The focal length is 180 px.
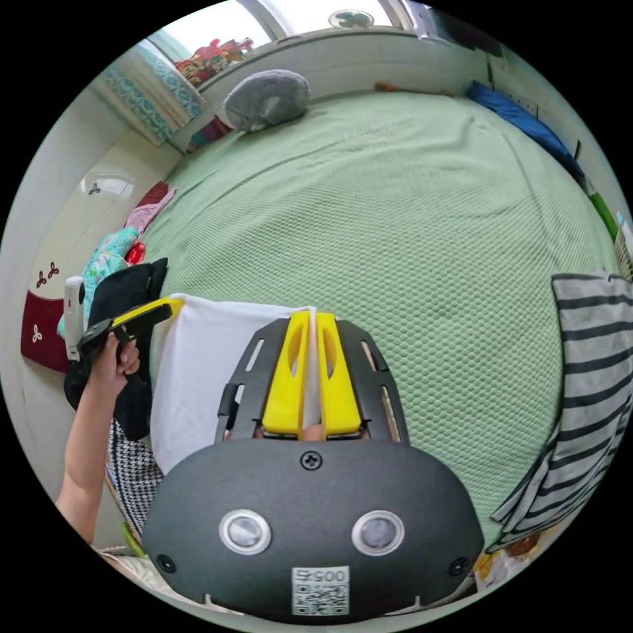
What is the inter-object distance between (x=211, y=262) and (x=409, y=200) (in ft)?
1.093

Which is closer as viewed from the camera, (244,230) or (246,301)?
(246,301)

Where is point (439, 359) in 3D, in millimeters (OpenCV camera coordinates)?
(108, 36, 142)

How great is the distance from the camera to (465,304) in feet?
0.475

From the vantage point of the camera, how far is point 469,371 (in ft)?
0.423

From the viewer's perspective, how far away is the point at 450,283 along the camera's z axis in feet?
0.508

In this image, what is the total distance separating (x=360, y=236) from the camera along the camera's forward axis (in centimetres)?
20.8

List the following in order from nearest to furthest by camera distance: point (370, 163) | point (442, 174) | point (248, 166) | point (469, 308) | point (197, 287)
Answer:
point (469, 308) → point (442, 174) → point (370, 163) → point (197, 287) → point (248, 166)

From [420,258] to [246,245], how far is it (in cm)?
25.0

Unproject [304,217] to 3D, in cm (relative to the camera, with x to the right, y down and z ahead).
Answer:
(-2.1, -14.9, 24.8)

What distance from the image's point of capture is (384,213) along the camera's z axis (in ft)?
0.675

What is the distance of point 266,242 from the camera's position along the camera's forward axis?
0.852ft

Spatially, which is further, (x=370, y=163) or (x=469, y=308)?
(x=370, y=163)

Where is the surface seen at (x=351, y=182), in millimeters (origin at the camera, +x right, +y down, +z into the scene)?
(51, -210, 238)

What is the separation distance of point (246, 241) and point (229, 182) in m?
0.306

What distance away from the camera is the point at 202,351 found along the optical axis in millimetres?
222

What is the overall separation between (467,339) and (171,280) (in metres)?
0.517

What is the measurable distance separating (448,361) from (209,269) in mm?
369

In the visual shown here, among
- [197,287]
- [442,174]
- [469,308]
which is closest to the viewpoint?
[469,308]

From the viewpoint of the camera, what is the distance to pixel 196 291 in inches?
11.49

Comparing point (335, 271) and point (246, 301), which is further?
point (246, 301)

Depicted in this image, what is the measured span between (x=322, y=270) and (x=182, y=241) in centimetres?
40.9

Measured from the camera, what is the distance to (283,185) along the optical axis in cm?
29.5
